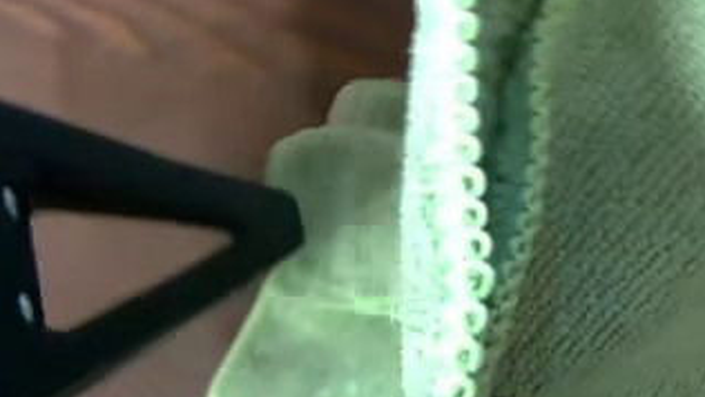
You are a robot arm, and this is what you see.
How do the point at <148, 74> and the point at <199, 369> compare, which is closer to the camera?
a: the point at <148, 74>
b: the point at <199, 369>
b: the point at <199, 369>
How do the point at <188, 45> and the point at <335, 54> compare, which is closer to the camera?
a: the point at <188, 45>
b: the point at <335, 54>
b: the point at <335, 54>
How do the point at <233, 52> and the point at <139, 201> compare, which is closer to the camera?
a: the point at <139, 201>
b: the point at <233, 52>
a: the point at <139, 201>
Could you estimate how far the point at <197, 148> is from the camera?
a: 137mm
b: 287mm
b: 287mm
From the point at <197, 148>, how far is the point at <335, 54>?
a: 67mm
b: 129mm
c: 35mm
a: 67mm
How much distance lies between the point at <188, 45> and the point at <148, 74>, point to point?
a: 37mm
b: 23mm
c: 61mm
b: 23mm
